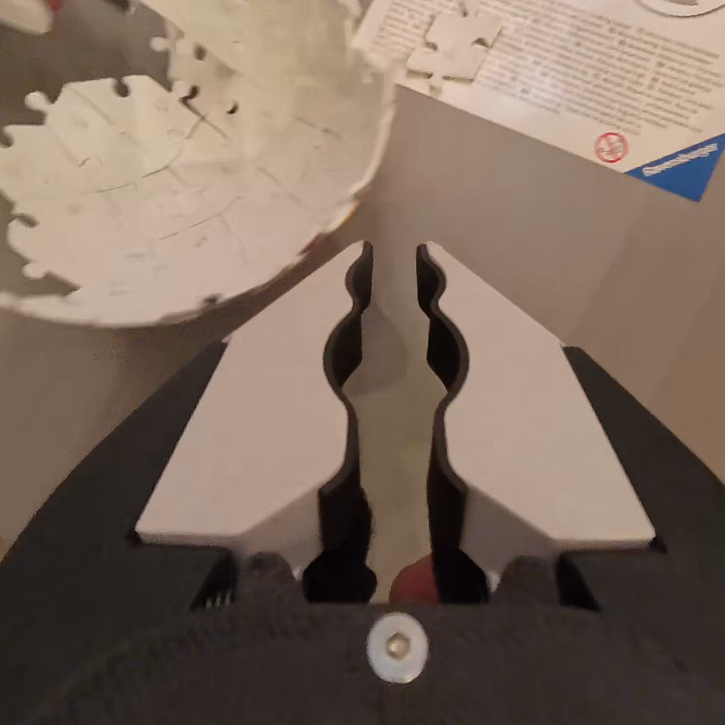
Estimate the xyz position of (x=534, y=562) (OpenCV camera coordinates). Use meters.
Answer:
(0.021, 0.023, 0.063)

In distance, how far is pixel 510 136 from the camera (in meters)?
0.18

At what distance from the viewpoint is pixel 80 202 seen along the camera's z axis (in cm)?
17.1

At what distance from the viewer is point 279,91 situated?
16.6 cm

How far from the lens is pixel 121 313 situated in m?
0.14

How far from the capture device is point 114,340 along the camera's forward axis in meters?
0.21

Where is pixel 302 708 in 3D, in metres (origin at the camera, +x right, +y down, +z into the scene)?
(-0.005, 0.030, 0.050)

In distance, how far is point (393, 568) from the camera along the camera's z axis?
0.629ft

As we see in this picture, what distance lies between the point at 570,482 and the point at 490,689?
3.0 cm

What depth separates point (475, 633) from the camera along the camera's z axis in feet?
0.18

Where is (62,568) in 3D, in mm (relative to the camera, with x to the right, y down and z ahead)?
(-34, 23, 66)

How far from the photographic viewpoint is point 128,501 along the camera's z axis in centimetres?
7.2

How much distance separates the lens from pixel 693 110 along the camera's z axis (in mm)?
174
